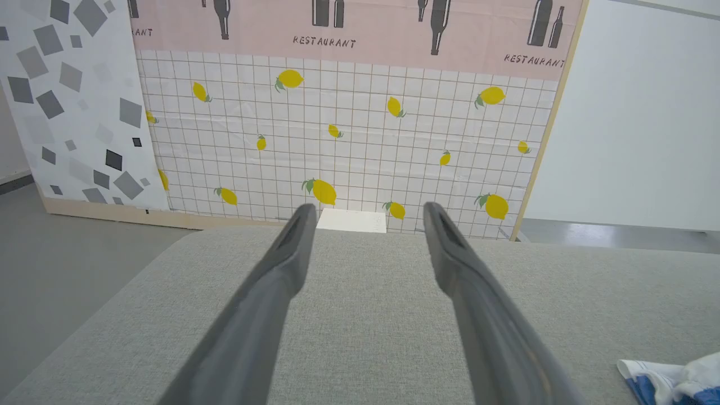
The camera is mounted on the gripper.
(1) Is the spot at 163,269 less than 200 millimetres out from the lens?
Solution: No.
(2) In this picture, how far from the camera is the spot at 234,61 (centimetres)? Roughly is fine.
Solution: 79
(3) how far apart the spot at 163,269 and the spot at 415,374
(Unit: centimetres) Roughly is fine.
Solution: 34
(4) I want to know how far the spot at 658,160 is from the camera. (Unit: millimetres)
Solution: 1003
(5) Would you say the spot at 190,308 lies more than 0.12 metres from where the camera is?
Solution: Yes.
